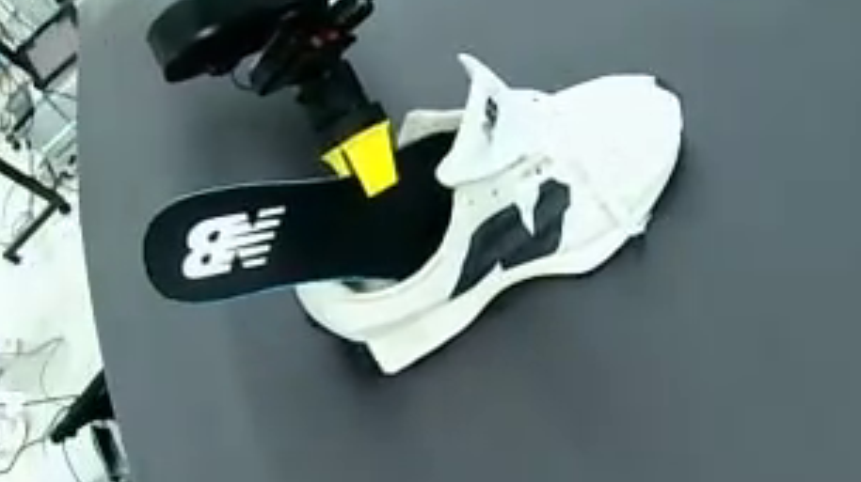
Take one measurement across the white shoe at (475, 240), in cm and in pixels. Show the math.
Real size: about 25.4 cm
Edge pixels: (382, 370), (592, 80)
Size in the image = sqrt((592 - 382)^2 + (370 - 80)^2) = 358 px
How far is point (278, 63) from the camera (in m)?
0.31
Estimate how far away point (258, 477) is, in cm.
42.0
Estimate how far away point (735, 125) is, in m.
0.41
